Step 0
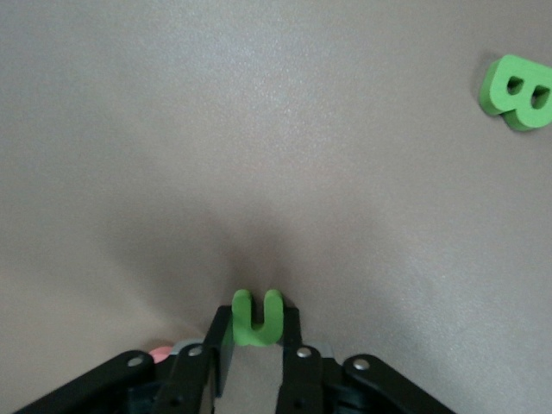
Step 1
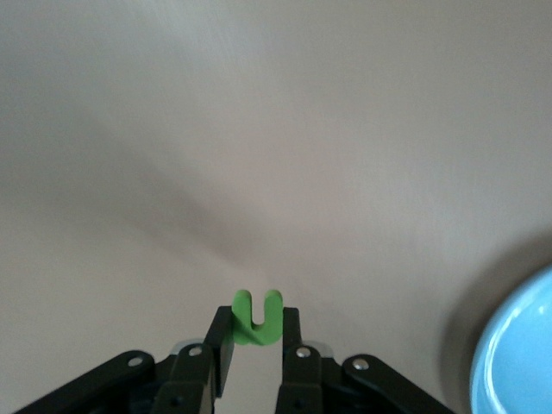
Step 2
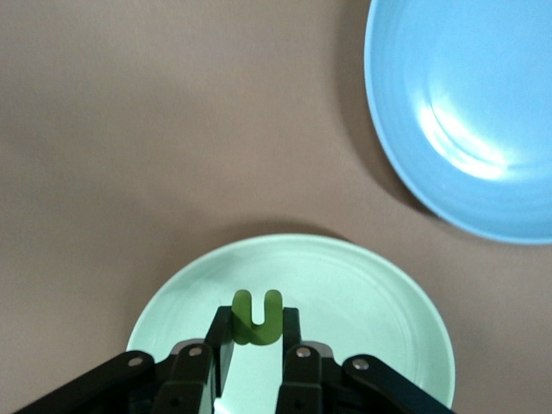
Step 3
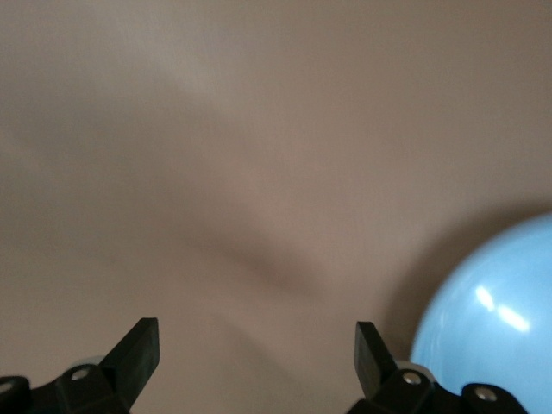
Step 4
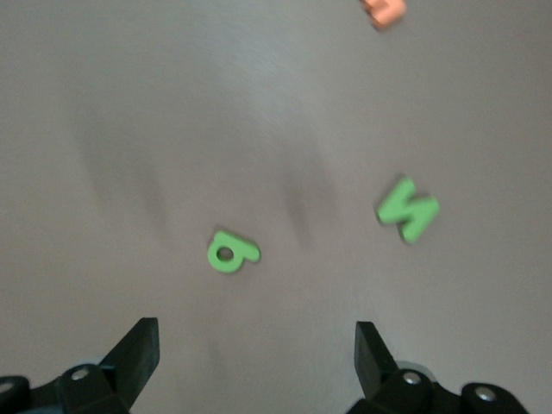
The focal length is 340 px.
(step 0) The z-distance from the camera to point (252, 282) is 15.5cm.
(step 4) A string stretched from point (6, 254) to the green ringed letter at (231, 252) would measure 16.0cm.
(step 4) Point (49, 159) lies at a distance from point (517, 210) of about 32.3cm.
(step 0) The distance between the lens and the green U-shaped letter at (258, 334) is 14.8cm.
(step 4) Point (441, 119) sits 22.3cm from the camera.
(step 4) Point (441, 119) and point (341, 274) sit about 12.5cm from each other.
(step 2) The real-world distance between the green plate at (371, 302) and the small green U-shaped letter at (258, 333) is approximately 9.4cm.
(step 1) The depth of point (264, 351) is 25.3cm.
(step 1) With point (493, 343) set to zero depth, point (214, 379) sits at -12.1cm.
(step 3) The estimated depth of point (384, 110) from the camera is 20.2cm.
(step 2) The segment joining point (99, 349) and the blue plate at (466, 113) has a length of 27.1cm.
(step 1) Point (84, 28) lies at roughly 20.9cm from the camera.
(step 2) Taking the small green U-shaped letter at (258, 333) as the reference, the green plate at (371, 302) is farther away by 6.4cm.
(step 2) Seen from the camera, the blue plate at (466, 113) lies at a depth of 19.1cm.
